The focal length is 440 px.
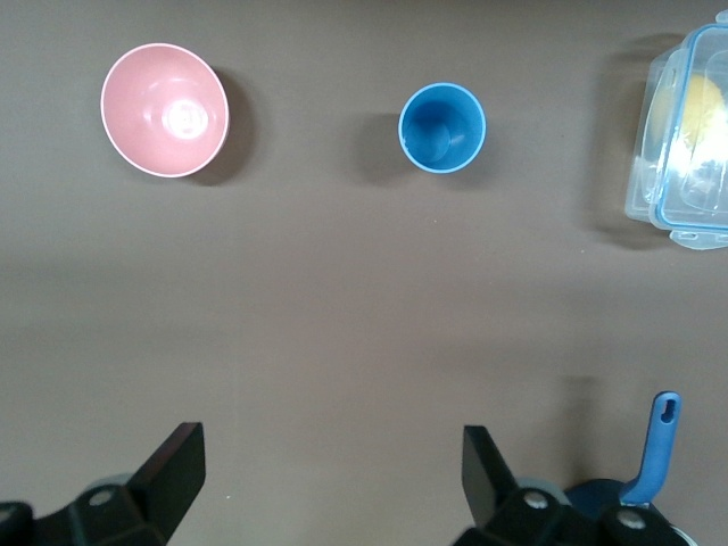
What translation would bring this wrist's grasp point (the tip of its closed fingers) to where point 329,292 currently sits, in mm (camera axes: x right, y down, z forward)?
(-36, -37, 391)

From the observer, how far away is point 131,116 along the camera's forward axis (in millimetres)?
486

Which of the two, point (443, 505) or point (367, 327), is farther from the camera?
point (443, 505)

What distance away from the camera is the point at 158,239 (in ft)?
1.780

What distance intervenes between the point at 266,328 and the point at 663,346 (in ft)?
1.690

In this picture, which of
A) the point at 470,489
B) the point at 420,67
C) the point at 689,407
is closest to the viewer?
the point at 470,489

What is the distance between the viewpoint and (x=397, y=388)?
22.86 inches

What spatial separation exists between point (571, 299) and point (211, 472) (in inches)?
21.11

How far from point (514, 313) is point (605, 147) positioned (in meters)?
0.226

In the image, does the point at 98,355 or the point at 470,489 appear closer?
the point at 470,489

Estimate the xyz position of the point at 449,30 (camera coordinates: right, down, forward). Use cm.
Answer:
(9.4, -27.7, 49.5)

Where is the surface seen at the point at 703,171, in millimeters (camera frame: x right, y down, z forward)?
(361, -111, 467)

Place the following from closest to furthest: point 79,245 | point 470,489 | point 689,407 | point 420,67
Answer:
1. point 470,489
2. point 420,67
3. point 79,245
4. point 689,407

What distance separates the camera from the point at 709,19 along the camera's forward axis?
1.611 feet

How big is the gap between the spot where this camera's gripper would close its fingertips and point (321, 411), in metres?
0.443

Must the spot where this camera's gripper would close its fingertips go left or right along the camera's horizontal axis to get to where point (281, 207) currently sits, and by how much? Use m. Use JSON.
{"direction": "left", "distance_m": 0.093}

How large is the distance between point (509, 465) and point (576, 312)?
23.1 cm

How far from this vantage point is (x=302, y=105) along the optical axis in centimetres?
51.1

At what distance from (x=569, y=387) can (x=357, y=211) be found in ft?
1.187

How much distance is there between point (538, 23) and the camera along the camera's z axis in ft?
1.617

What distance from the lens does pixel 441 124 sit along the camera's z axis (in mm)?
509

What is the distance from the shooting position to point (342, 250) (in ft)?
1.786

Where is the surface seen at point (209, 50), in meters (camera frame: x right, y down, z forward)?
(-0.180, -0.256, 0.499)

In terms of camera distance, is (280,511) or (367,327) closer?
(367,327)

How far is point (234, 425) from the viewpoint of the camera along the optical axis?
59.1 cm

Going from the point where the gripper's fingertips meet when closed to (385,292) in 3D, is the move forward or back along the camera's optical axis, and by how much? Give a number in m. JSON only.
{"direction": "forward", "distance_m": 0.391}

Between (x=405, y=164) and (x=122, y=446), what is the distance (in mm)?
535
